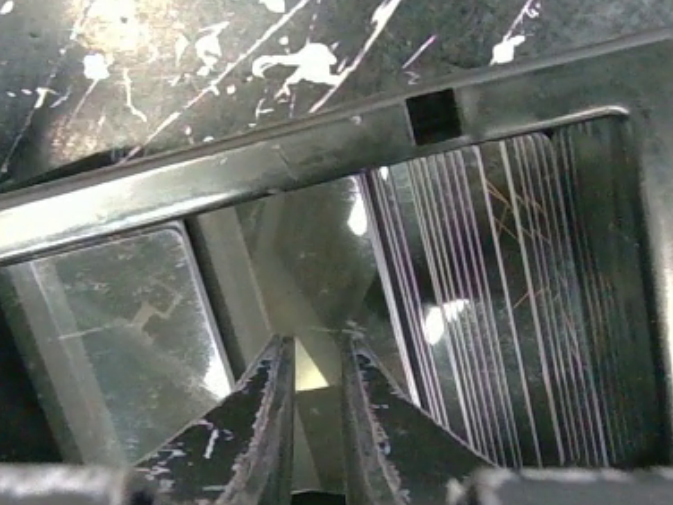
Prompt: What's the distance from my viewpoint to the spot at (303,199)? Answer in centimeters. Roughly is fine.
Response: 17 centimeters

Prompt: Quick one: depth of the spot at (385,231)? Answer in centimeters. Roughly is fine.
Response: 17 centimeters

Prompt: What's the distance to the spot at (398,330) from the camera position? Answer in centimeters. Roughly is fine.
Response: 17 centimeters

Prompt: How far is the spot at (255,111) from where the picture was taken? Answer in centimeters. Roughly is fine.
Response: 18 centimeters

